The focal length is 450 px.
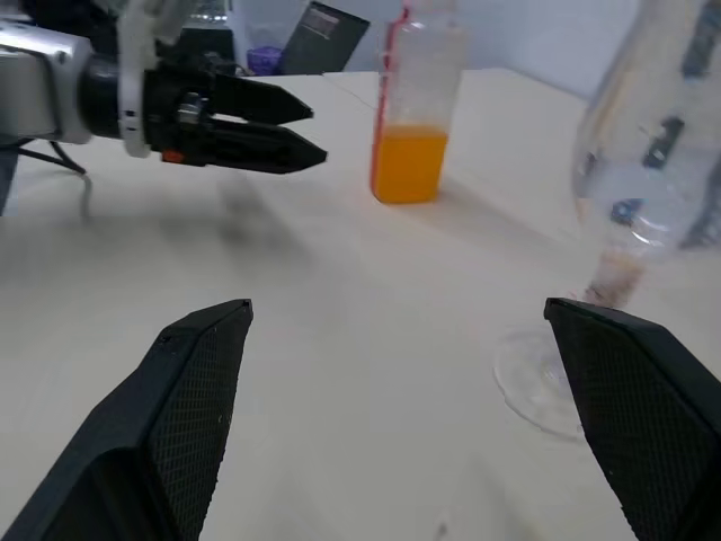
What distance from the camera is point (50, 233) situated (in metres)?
0.299

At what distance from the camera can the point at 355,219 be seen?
0.344 m

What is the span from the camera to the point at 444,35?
11.54 inches

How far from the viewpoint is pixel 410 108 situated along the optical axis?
32.1 centimetres

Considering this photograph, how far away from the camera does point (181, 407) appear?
2.59 inches

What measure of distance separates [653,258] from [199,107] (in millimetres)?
236

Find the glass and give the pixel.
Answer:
(637, 191)

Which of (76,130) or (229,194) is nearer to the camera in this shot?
(76,130)

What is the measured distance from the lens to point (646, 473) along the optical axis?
0.225 feet

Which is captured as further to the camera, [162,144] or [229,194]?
[229,194]

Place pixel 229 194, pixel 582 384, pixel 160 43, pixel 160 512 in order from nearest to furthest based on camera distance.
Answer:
pixel 160 512 < pixel 582 384 < pixel 160 43 < pixel 229 194

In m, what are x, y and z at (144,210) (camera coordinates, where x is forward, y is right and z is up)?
(0.331, -0.156, 0.046)

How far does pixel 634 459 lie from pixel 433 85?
0.958 ft

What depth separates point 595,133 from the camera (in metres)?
0.153

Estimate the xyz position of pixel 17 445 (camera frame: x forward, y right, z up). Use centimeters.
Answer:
(18.1, -13.8, -7.2)

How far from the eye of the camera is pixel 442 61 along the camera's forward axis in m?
0.304

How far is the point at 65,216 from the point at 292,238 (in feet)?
0.541

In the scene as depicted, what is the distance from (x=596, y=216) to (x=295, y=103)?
0.718 feet
